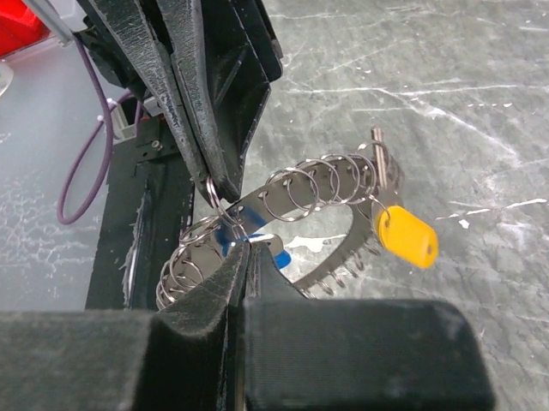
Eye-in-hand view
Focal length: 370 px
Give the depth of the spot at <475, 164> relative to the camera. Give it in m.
roughly 0.33m
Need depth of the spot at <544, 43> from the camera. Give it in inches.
roughly 14in
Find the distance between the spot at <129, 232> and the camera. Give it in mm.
roughly 413mm
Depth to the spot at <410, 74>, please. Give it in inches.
roughly 16in
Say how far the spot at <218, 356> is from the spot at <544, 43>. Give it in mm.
roughly 450mm
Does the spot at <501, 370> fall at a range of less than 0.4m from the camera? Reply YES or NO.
YES
